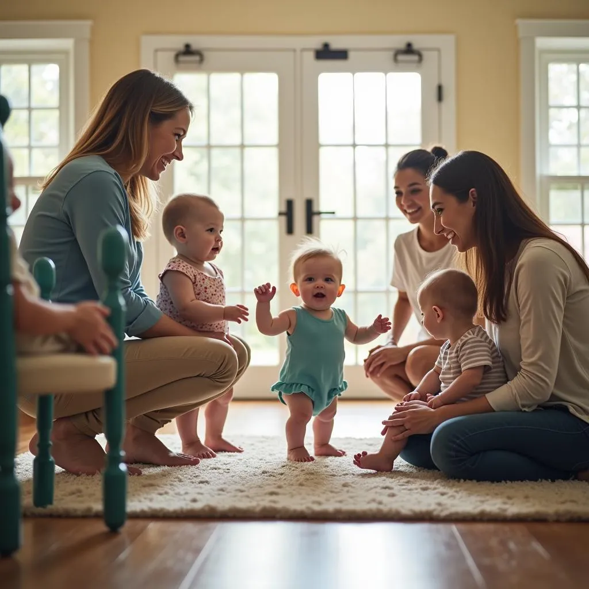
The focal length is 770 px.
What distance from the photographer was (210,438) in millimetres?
2609

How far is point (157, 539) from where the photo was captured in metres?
1.49

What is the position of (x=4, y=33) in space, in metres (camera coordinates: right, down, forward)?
(-1.74, -1.57, 4.59)

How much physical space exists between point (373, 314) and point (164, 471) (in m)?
2.79

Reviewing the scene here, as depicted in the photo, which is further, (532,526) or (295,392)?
(295,392)

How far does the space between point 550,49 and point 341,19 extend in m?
1.31

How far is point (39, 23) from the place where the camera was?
4586 mm

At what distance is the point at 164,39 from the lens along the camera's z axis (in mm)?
4609

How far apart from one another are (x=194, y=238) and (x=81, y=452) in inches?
30.8

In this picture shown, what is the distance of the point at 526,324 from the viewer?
2.01 metres

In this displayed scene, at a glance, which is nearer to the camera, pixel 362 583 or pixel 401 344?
pixel 362 583

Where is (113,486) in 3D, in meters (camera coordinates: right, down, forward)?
(-0.35, 0.37, 1.50)

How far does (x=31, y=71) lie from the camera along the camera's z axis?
188 inches

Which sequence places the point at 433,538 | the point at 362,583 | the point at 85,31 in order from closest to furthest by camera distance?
1. the point at 362,583
2. the point at 433,538
3. the point at 85,31

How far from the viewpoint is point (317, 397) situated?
8.01ft

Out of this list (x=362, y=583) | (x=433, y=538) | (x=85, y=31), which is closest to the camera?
(x=362, y=583)

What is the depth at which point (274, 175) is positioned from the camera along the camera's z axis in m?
4.72

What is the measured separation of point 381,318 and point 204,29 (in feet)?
9.27

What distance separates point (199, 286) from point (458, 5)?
3.05m

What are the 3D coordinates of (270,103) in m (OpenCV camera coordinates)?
(-0.15, -1.17, 4.70)

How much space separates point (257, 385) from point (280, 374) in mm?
2223

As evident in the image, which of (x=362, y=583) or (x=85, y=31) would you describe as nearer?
(x=362, y=583)

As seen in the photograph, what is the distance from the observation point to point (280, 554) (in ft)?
4.64
